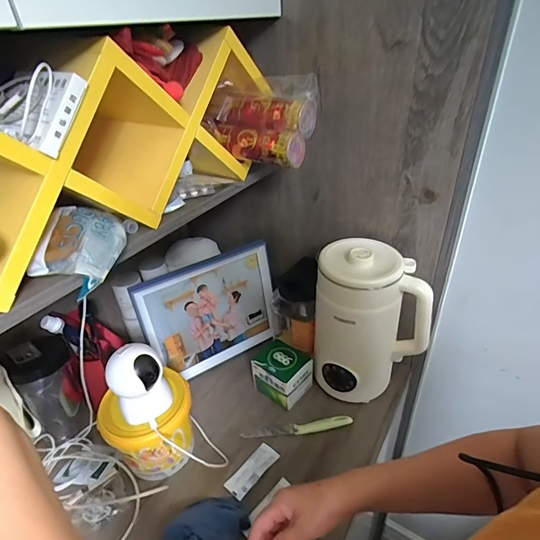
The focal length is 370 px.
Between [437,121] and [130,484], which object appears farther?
[130,484]

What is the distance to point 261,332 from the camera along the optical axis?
2.684ft

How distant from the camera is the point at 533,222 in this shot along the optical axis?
577 mm

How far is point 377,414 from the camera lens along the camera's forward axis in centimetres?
66.0

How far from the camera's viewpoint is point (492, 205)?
1.864 feet

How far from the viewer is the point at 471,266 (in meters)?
0.654

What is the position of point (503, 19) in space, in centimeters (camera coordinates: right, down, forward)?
(25.9, -27.9, 41.0)

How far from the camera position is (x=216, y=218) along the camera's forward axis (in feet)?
2.698

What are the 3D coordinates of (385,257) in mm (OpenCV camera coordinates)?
(179, -20, 575)

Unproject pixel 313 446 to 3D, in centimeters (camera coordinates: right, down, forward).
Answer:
(7.3, 29.8, 62.4)

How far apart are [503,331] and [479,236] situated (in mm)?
204

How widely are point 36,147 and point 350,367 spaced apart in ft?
1.754

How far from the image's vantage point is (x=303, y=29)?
0.532 meters

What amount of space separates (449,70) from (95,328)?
67.3 cm

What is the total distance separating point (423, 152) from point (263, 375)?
0.451 metres

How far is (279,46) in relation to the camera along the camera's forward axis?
56.2cm

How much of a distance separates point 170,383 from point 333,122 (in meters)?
0.474

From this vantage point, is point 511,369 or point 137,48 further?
point 511,369

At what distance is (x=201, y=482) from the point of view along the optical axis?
58.2 cm

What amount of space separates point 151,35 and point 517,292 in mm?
686

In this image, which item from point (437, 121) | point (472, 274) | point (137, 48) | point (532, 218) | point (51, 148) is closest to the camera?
point (51, 148)

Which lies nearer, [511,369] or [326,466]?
[326,466]

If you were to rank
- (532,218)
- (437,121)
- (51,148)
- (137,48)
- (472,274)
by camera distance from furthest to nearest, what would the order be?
(472,274)
(532,218)
(437,121)
(137,48)
(51,148)
